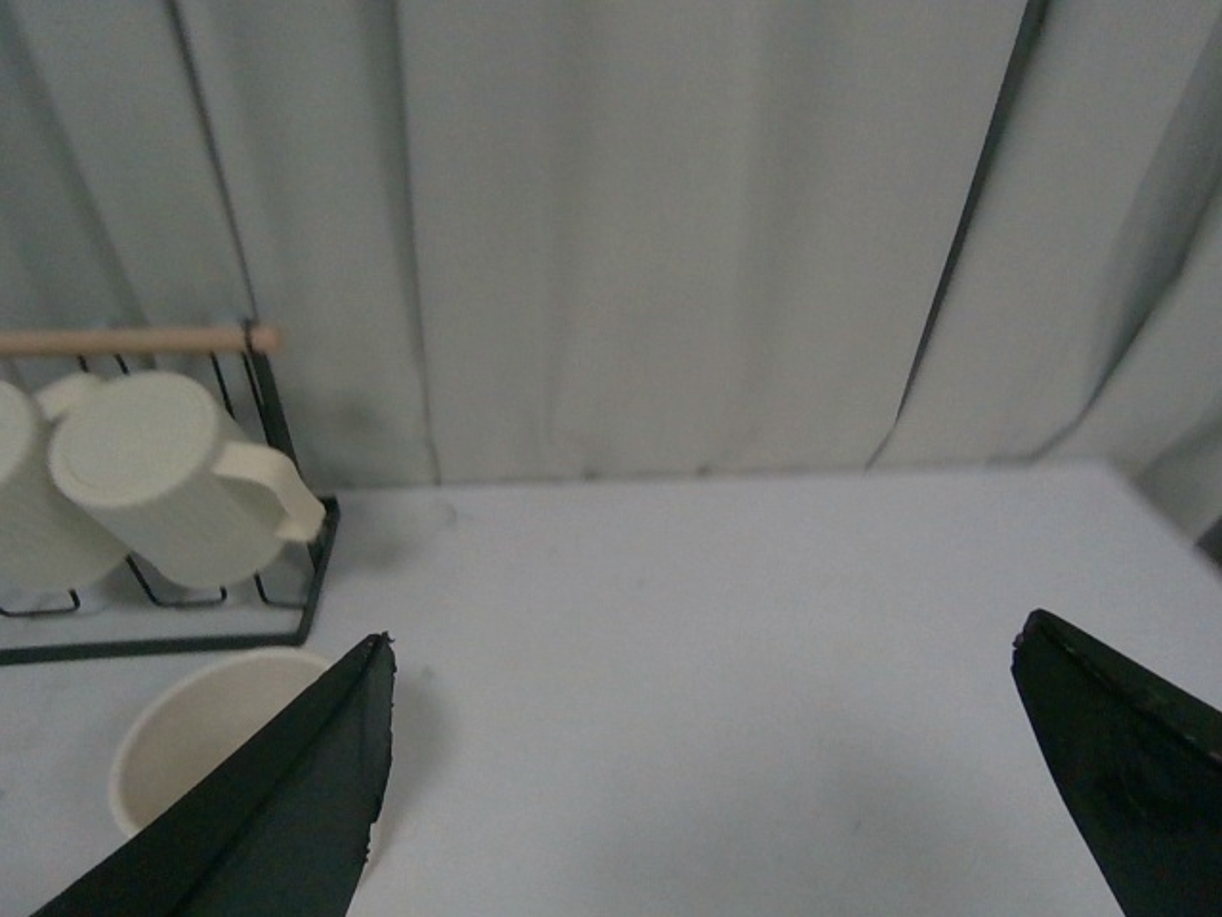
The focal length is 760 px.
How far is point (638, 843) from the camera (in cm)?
36.8
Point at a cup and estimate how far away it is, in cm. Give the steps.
Pixel: (149, 457)
Edges: (73, 390), (273, 558)
Size in pixels = √((273 − 73)² + (558 − 390)²) = 261 px
Physical size ≈ 12.6 cm
Distance from the camera = focal length × physical size / size in pixels = 760 × 12.6 / 261 = 36.7 cm
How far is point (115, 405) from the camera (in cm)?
35.4
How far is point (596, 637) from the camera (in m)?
0.473
